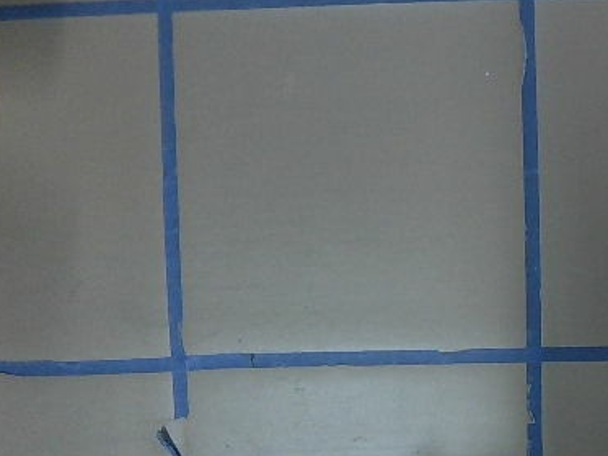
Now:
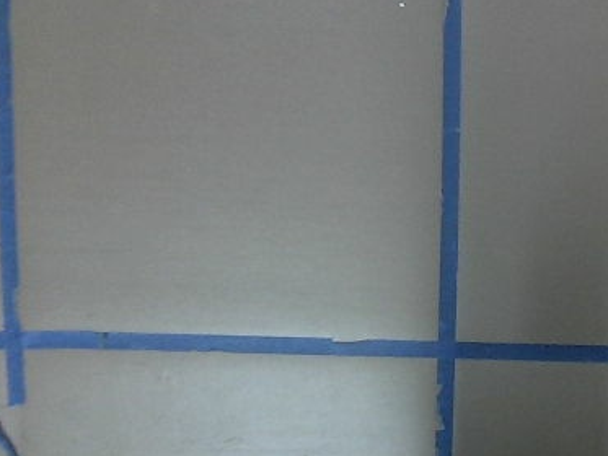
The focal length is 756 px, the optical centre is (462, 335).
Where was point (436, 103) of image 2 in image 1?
[516, 151]
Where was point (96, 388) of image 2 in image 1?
[246, 400]
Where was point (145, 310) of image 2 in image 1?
[284, 333]
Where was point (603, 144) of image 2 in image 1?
out of view
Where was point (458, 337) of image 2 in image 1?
[544, 344]
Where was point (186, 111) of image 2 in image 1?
[313, 170]
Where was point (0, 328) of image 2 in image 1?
[168, 354]
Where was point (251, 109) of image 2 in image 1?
[366, 166]
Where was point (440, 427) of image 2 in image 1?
[531, 422]
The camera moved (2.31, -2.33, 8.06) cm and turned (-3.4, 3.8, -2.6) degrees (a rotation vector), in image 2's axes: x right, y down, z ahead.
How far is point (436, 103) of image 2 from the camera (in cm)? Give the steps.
In image 1: (516, 151)
Lens distortion: small
Without the rotation = (516, 151) rotated by (3.4, -3.8, 2.6) degrees = (476, 105)
Shift in x = 476 − 436 = 40 px
Pixels from centre = 476 − 462 = 14 px
Depth = (focal length × move right − pixels from centre × move ahead) / shift = (756 × 2.31 − 14 × 8.06) / 40 = (1746.36 − 112.84) / 40 = 1633.52 / 40 = 40.8 cm
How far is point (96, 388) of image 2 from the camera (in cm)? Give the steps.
In image 1: (246, 400)
Lens distortion: small
Without the rotation = (246, 400) rotated by (3.4, -3.8, 2.6) degrees = (190, 345)
Shift in x = 190 − 96 = 94 px
Pixels from centre = 190 − 462 = -272 px
Depth = (focal length × move right − pixels from centre × move ahead) / shift = (756 × 2.31 − (-272) × 8.06) / 94 = (1746.36 − (-2192.32)) / 94 = 3938.68 / 94 = 41.9 cm
